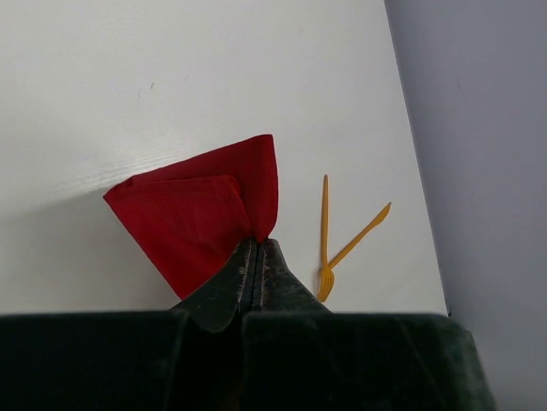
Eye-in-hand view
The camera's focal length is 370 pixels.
Please compute the straight-line distance between the napkin at (201,213) and the surface at (125,50). -> 0.278 metres
Please compute the straight-line distance between the fork at (325,241) and the plain stick at (361,236). -> 0.079 metres
Please compute the straight-line distance between the surface at (434,321) and the surface at (186,77). -> 0.418 metres
Please compute the straight-line distance between the surface at (23,286) and the surface at (336,96). -> 0.453 metres
Please compute the straight-line distance between the surface at (94,0) and the surface at (539,403). -> 0.922 metres
Estimate how far from the lens the fork at (325,241) is. -> 0.520 metres
